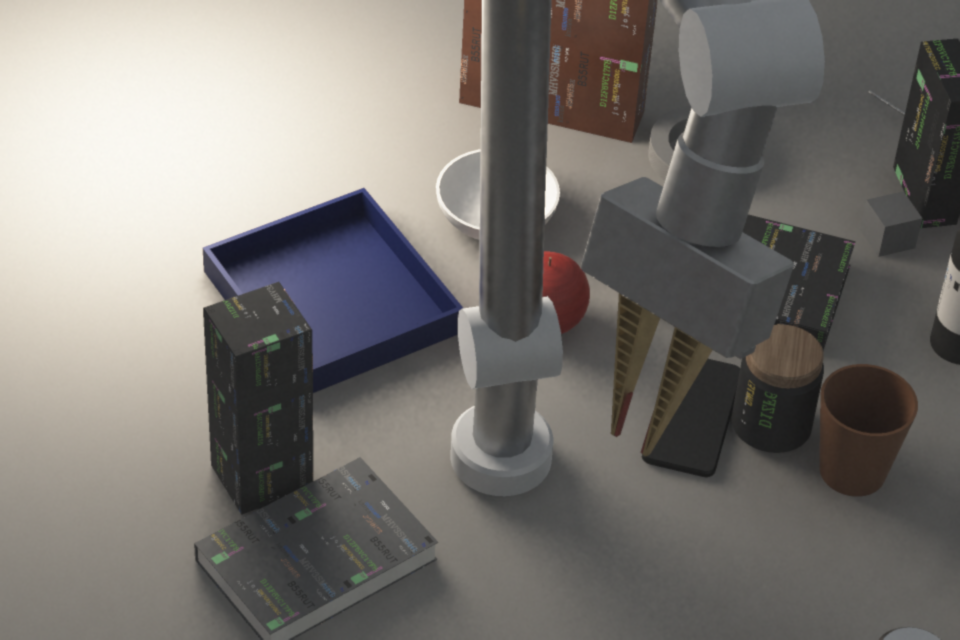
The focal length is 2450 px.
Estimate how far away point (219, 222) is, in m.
2.49
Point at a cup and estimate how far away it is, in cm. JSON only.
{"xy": [863, 426], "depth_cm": 228.9}
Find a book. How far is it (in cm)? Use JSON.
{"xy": [315, 552], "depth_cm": 216.1}
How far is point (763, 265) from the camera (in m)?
1.68
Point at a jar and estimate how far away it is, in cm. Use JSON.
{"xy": [779, 391], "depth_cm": 223.6}
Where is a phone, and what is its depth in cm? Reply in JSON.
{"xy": [699, 423], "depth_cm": 231.1}
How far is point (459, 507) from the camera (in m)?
2.24
